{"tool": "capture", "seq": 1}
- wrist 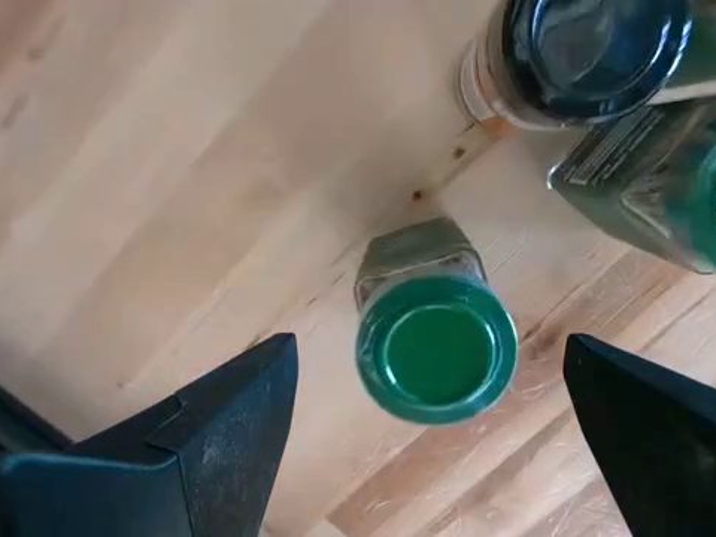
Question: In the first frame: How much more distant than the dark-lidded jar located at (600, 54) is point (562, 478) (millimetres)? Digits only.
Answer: 146

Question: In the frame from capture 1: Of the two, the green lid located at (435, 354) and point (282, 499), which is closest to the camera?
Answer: green lid located at (435, 354)

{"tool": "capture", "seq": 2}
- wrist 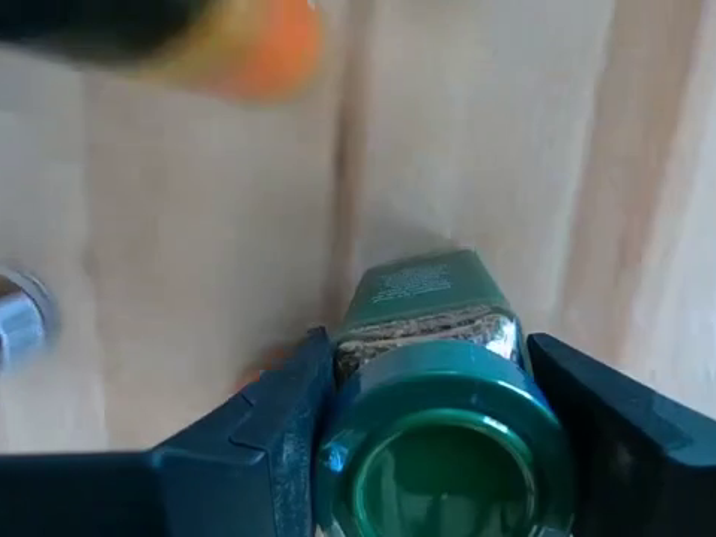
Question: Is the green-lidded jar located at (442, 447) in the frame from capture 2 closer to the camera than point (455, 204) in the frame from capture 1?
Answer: yep

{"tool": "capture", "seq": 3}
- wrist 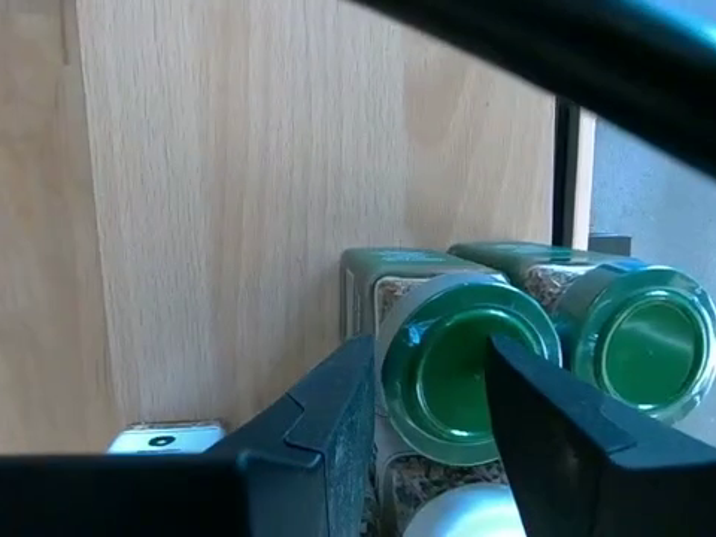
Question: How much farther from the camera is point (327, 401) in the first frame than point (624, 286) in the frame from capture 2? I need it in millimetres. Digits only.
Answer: 84

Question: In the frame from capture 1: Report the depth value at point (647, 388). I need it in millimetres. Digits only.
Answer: 73

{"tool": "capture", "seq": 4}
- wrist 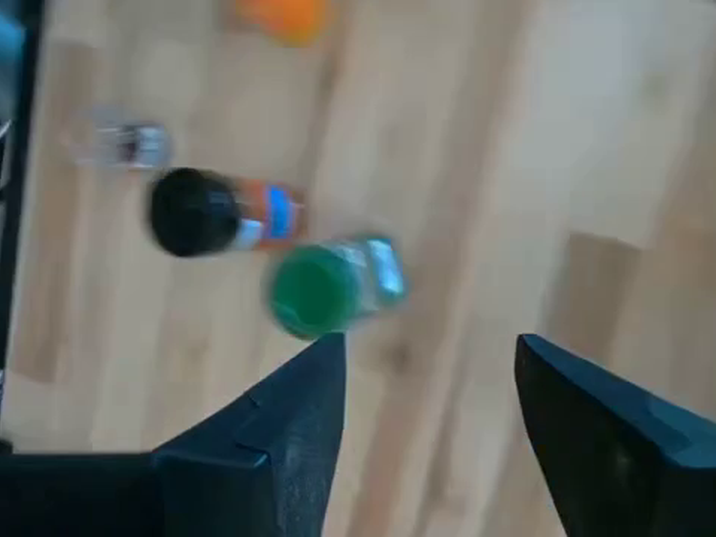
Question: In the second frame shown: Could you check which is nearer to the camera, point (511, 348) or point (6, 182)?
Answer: point (511, 348)

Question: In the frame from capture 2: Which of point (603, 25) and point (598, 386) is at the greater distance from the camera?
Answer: point (603, 25)

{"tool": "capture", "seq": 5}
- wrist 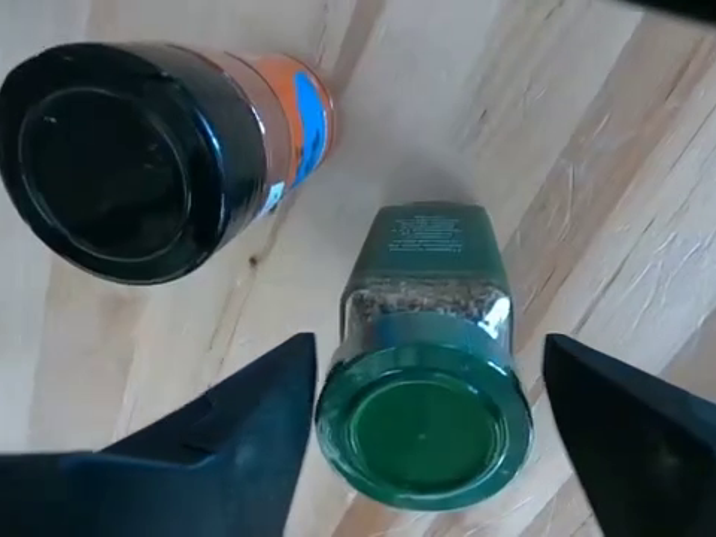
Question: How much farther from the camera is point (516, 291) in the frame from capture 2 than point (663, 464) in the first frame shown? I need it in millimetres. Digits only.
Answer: 109

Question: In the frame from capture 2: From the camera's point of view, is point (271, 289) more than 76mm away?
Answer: yep

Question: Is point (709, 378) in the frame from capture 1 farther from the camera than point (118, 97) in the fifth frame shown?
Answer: yep

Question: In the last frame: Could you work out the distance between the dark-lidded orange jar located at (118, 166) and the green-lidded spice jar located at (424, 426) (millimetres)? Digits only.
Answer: 75

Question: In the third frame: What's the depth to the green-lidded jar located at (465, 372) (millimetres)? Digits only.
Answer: 106

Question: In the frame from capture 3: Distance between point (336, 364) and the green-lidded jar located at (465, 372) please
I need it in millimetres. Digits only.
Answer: 35

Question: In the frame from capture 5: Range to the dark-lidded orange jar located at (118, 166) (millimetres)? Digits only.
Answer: 89

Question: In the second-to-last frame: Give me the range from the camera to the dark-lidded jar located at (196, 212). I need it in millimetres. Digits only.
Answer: 238

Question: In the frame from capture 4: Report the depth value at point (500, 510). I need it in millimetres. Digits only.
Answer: 312

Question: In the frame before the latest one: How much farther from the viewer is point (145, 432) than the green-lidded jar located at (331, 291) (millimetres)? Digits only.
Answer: 171

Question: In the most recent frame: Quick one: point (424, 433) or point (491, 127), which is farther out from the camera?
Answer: point (491, 127)

